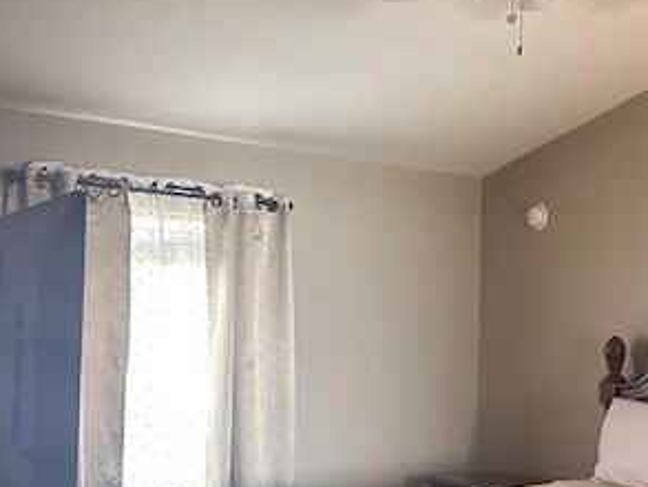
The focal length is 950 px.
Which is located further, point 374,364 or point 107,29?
point 374,364

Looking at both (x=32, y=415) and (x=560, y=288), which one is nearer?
(x=32, y=415)

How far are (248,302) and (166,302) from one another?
0.36 m

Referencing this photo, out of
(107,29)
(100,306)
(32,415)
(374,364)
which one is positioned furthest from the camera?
(374,364)

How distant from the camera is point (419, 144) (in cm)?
465

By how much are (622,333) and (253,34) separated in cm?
212

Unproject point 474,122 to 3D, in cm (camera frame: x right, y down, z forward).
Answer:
(70, -56, 443)

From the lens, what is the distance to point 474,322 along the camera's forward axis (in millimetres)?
5111

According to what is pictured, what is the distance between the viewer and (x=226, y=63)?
365 centimetres

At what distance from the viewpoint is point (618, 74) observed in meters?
4.02

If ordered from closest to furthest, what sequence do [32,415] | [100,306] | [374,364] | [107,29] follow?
[32,415] → [107,29] → [100,306] → [374,364]

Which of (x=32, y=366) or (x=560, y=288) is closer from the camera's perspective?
(x=32, y=366)

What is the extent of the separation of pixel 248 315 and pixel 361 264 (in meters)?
0.73

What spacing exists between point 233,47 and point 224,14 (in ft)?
0.79

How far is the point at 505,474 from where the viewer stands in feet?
15.5

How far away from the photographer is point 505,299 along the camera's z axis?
495 centimetres

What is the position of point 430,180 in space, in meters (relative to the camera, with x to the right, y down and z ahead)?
(0.56, -0.33, 5.02)

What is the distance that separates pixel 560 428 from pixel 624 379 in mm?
546

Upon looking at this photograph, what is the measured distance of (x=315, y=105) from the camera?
13.4ft

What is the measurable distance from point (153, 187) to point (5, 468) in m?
3.27

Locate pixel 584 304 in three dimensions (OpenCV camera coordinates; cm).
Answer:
(126, 29, 446)

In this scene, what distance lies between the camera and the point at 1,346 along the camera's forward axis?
38.6 inches

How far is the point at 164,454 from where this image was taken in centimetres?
411
